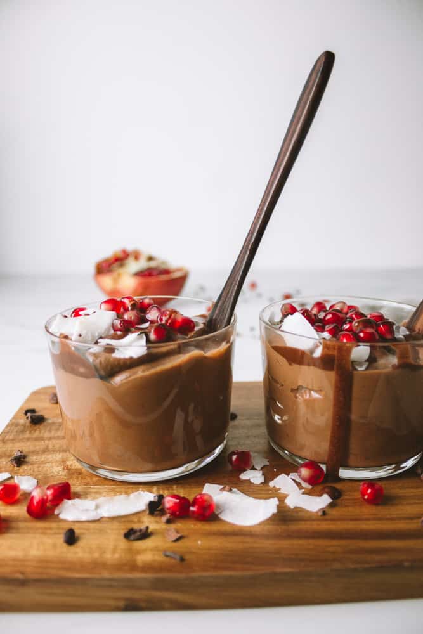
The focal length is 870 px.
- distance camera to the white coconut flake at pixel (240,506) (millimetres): 371
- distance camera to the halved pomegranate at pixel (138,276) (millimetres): 733
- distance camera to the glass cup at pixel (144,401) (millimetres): 373
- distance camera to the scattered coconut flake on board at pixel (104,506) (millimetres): 370
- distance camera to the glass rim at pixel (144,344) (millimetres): 368
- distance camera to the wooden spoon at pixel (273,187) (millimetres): 385
